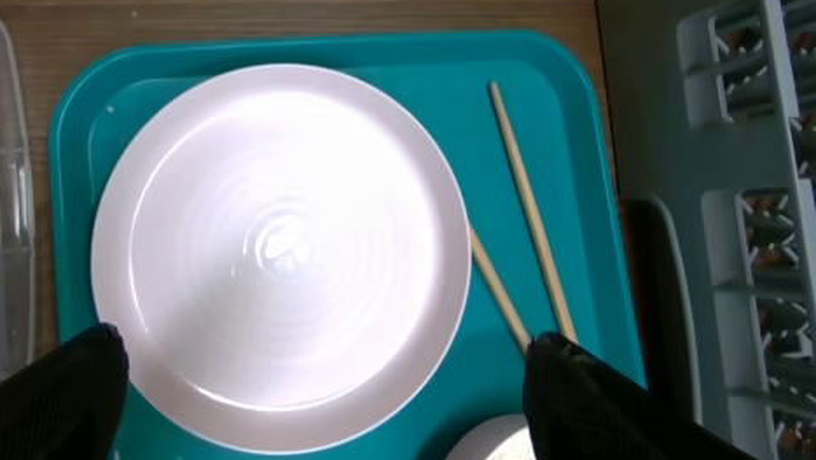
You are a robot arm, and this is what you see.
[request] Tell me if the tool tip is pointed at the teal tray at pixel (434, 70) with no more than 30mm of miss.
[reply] No.
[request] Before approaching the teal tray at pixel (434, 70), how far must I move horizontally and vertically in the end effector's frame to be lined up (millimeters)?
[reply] 62mm to the right; 31mm down.
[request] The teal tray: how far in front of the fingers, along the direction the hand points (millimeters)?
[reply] Approximately 252mm.
